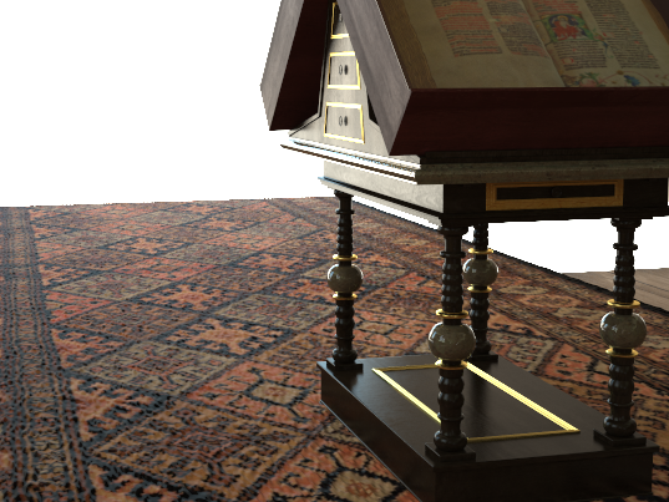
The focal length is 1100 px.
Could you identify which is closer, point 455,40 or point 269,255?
point 455,40

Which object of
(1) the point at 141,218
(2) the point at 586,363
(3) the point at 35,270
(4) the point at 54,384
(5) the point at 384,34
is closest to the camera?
(5) the point at 384,34

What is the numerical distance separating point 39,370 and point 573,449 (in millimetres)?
2726

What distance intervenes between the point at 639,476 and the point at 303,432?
1320mm

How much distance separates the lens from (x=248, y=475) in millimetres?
4052

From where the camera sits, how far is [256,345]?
594cm

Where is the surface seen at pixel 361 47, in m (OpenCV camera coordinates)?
(0.09, -0.66, 3.56)

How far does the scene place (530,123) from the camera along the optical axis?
3.39m

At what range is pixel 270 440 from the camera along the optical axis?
443 cm

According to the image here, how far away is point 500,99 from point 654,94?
0.50 m

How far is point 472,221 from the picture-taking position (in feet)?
11.7

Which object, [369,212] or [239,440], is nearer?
[239,440]

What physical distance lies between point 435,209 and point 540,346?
2.57 m

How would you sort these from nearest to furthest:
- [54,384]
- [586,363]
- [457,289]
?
[457,289], [54,384], [586,363]

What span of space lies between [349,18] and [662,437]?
2.16 m

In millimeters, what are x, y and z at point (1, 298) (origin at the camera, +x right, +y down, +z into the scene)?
(-2157, 309, 7067)

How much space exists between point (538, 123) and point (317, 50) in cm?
131

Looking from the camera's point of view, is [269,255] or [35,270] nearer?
[35,270]

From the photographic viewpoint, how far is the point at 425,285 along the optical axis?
764 centimetres

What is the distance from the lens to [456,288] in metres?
3.67

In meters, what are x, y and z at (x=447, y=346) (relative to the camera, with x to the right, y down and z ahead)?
(0.37, 0.31, 3.65)

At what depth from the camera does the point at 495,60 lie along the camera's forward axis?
3.34 m

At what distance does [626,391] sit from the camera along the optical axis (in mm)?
3902
